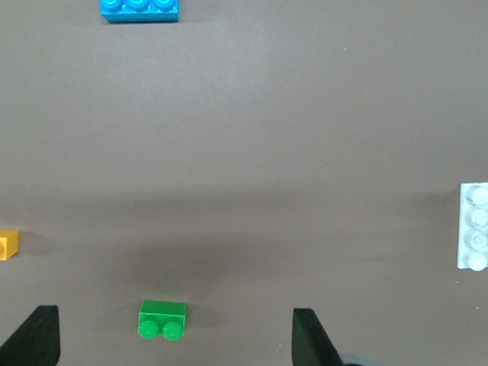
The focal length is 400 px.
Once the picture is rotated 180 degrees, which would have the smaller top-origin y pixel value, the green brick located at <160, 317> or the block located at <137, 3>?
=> The green brick.
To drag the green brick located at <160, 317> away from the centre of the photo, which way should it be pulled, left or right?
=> Left.
